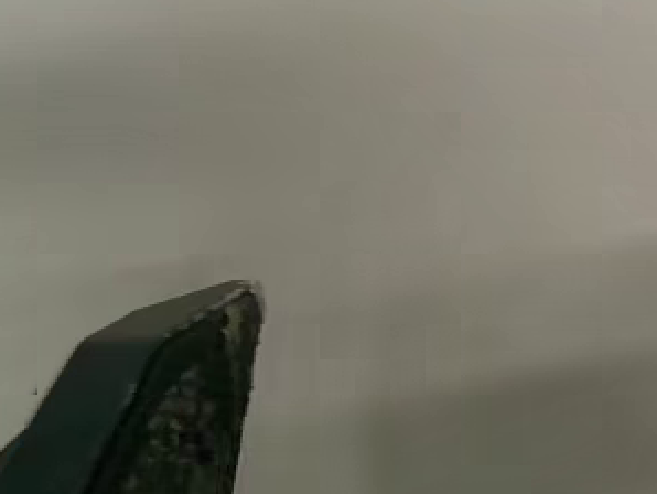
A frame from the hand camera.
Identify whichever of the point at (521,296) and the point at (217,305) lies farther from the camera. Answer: The point at (521,296)
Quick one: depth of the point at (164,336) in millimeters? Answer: ~78 mm
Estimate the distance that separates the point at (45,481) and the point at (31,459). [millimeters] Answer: ~3 mm
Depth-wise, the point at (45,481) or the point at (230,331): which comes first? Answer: The point at (45,481)
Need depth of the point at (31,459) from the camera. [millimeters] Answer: ~66 mm
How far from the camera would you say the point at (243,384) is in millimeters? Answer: ~96 mm
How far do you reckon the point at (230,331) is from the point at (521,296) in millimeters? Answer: ~49 mm
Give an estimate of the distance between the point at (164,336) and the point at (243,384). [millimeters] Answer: ~20 mm
